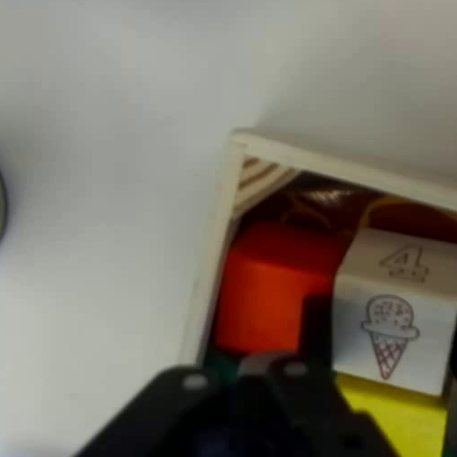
Width of the white block please. Measure in cm. Round it. Reply in plain English.
Answer:
Measured across, the white block comes to 3 cm.
